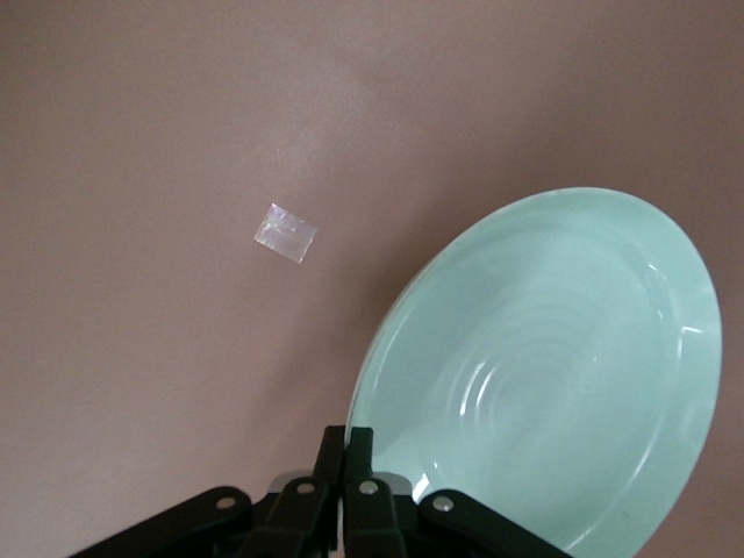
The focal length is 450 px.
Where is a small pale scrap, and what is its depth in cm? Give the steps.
Position in the image: (285, 231)
Edges: (263, 221), (308, 247)
Apparent size = sqrt((308 - 263)^2 + (247 - 221)^2) = 52 px
Physical size ≈ 2.9 cm
Distance from the camera = focal length * physical size / apparent size = 450 * 2.9 / 52 = 25.1 cm
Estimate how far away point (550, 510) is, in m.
0.20
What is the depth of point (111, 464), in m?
0.29
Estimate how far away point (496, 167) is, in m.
0.24
